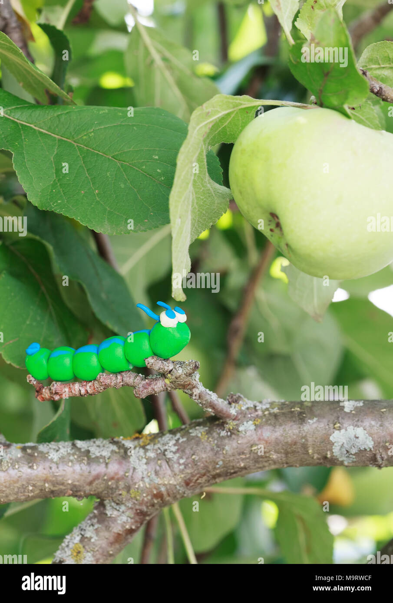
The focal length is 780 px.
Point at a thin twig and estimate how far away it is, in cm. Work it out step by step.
Location: (142, 385)
Edges: (28, 381), (235, 406)
Size in pixels = √((235 − 28)² + (406 − 381)²) = 209 px
Actual size ≈ 7.1 cm
Depth = focal length × actual size ÷ size in pixels = 780 × 7.1 ÷ 209 = 26.5 cm
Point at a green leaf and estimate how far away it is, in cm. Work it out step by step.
Location: (196, 177)
Edges: (173, 295), (230, 97)
Size in pixels = √((230 − 173)² + (295 − 97)²) = 206 px
Actual size ≈ 7.0 cm
Depth = focal length × actual size ÷ size in pixels = 780 × 7.0 ÷ 206 = 26.5 cm
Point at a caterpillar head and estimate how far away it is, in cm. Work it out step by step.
Location: (168, 330)
Edges: (162, 301), (172, 355)
Size in pixels = √((172 − 162)² + (355 − 301)²) = 55 px
Actual size ≈ 1.8 cm
Depth = focal length × actual size ÷ size in pixels = 780 × 1.8 ÷ 55 = 25.5 cm
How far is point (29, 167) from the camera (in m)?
0.297
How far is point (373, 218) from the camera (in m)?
0.248
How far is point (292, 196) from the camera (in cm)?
24.9
